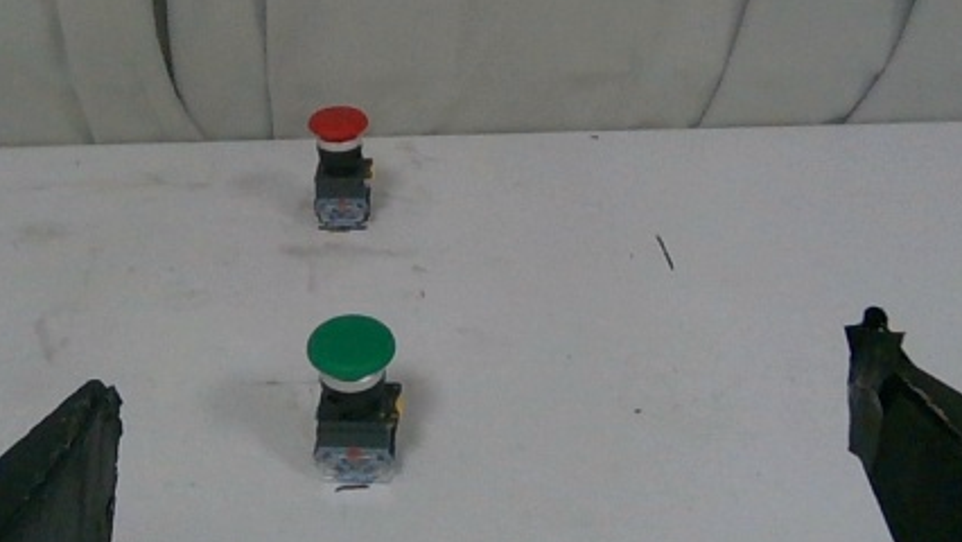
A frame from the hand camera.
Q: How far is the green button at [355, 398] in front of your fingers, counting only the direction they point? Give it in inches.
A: 8.5 in in the pointing direction.
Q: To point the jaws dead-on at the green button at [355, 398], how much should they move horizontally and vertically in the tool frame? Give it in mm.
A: Move the gripper 17 mm left and 207 mm down.
